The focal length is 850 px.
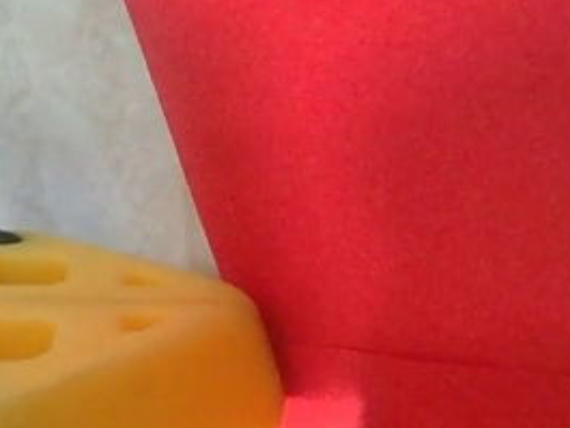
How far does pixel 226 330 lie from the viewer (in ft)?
0.297

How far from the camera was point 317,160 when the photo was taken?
8.6cm

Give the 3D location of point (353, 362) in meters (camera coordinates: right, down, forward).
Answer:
(0.008, 0.016, 0.093)

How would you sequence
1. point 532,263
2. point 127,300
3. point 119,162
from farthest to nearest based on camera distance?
point 119,162
point 127,300
point 532,263

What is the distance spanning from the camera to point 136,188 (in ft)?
0.382

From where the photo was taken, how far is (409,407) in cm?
8.8

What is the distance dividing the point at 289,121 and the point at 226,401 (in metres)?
0.029

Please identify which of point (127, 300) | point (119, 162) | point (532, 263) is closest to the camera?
point (532, 263)

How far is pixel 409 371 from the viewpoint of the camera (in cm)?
8.7

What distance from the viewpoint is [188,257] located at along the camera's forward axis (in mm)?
112

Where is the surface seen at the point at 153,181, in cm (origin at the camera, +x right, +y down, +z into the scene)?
(-1.7, -0.4, 11.2)

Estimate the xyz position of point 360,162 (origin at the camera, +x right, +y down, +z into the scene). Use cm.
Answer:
(0.7, -0.5, 8.2)

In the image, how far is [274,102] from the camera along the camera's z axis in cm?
8.8

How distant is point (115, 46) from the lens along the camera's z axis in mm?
109

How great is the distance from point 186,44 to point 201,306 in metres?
0.030

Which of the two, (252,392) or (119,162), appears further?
(119,162)

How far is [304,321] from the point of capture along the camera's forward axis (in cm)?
9.7

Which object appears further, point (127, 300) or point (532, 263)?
point (127, 300)

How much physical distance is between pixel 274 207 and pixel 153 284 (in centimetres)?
1.7

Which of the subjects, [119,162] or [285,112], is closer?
[285,112]
